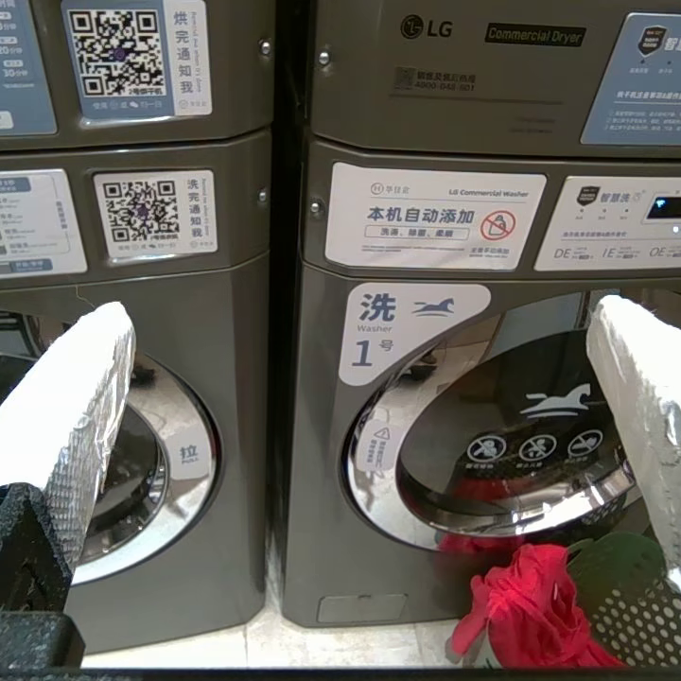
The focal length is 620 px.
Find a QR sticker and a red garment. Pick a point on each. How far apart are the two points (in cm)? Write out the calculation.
QR sticker: pixel (118, 41), depth ~ 44.6 cm
Red garment: pixel (526, 611), depth ~ 93.7 cm
Offset across the image ~ 78.8 cm
Depth offset = 93.7 - 44.6 = 49.1 cm
Total distance = sqrt(offset across the image**2 + depth offset**2) = sqrt(78.8**2 + 49.1**2) = 92.8 cm
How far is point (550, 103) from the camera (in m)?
0.49
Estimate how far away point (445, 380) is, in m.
0.73
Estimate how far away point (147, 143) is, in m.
0.50
